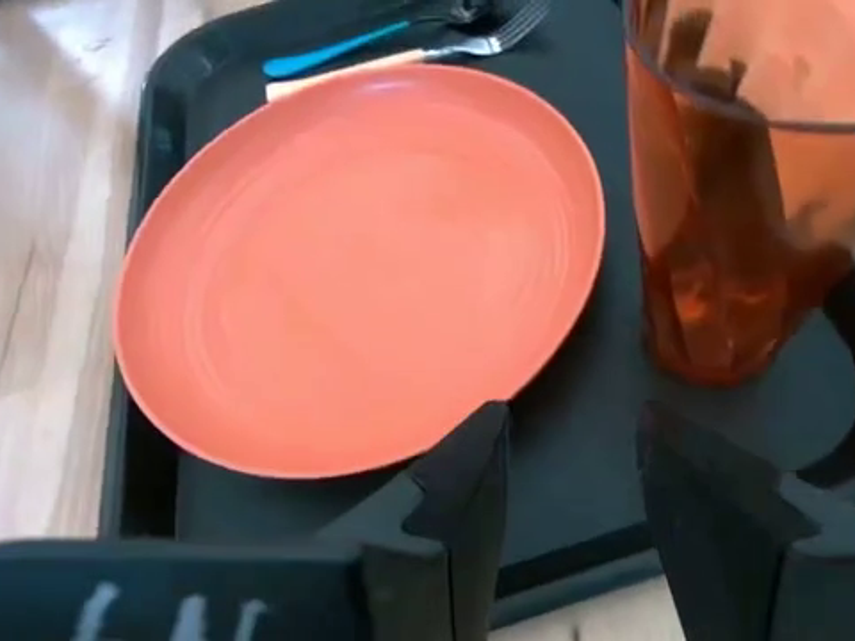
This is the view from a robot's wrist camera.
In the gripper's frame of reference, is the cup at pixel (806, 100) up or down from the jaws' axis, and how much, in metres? The up/down move of the end effector in its own frame that lines it up with the cup at pixel (806, 100) is 0.059 m up.
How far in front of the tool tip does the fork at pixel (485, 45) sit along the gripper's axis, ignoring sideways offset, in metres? 0.337 m or so.
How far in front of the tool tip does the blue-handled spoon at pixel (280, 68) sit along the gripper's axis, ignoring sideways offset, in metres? 0.360 m or so.
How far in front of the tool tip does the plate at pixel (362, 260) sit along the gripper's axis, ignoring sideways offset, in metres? 0.203 m or so.
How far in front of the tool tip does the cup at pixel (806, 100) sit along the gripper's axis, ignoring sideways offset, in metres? 0.099 m or so.
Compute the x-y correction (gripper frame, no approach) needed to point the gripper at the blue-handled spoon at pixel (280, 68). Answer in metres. Move the gripper 0.183 m to the left and 0.084 m up.
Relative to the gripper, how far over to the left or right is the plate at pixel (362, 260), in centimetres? 9.2 cm to the left.
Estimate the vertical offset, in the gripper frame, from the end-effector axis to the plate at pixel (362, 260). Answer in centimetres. For the arm to point straight at the plate at pixel (362, 260), its up/down shift in the gripper frame is 2.0 cm down.
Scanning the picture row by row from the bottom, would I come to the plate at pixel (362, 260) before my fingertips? No.
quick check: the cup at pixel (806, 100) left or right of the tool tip right
